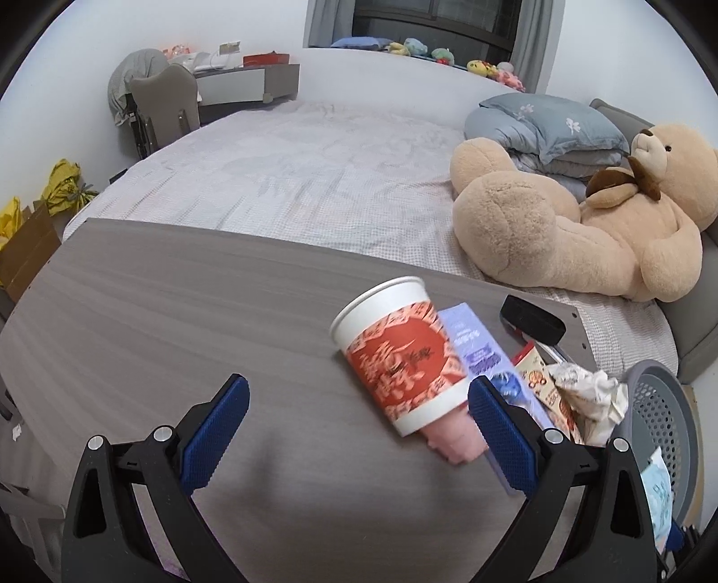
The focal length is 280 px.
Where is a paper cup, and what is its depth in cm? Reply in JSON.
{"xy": [390, 332], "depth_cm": 14.8}
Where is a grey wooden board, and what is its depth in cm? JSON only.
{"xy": [138, 318], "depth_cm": 19.5}
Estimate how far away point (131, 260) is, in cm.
24.0
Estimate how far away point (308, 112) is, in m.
1.124
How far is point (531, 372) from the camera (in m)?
0.187
